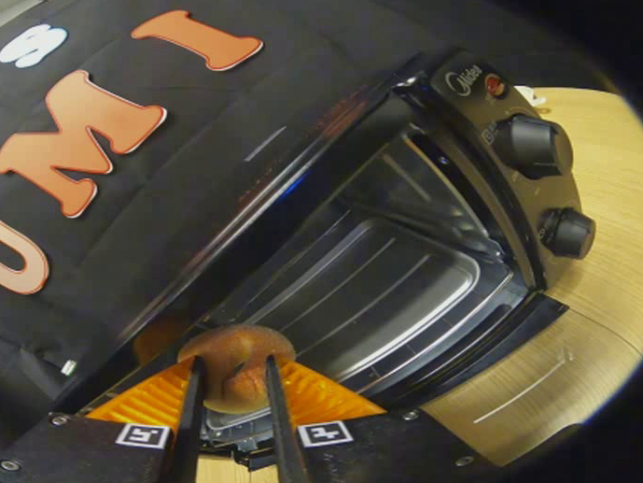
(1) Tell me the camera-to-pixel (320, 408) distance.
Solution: ~93 mm.
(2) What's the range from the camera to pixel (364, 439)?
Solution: ~66 mm.
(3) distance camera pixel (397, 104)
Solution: ~105 mm.
